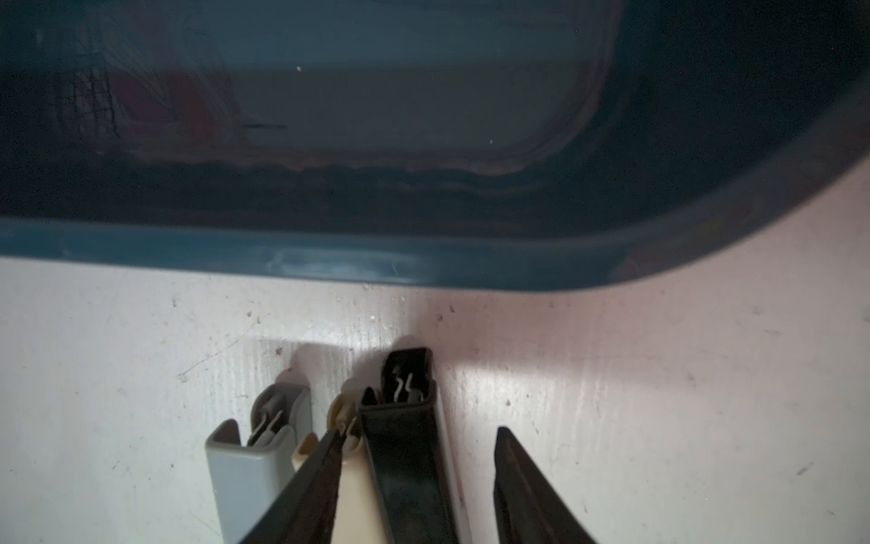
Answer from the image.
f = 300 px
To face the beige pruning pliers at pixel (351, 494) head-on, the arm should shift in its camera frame down.
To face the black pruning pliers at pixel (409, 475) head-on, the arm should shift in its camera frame down.
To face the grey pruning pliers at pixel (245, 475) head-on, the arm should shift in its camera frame down.
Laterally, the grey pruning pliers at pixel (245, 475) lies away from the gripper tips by 66 mm to the left.
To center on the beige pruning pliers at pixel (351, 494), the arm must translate left.
